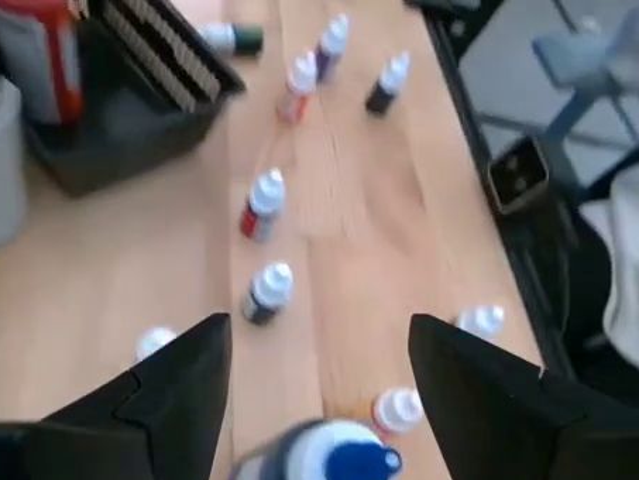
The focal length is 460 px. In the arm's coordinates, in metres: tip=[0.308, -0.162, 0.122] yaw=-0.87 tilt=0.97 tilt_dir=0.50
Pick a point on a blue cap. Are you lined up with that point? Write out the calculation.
Blue cap: pixel (329, 473)
Going straight down, the gripper lands at: (224, 447)
Gap right in the picture ~ 0.012 m
Gap up in the picture ~ -0.026 m
Picture right, in the arm's axes = (cos(yaw), sin(yaw)) = (cos(-0.87), sin(-0.87)) = (0.645, -0.764)
Picture up, in the arm's axes = (-sin(yaw), cos(yaw)) = (0.764, 0.645)
Move = gap right * picture right + gap up * picture up = 0.012 * (0.645, -0.764) + (-0.026) * (0.764, 0.645) = (-0.012, -0.026) m
New position = tip + move = (0.308, -0.162) + (-0.012, -0.026) = (0.296, -0.188) m
Distance to move = sqrt((-0.012)**2 + (-0.026)**2) = 0.029 m
Lined up (within 0.02 m)? 0.029 >= 0.02, so no
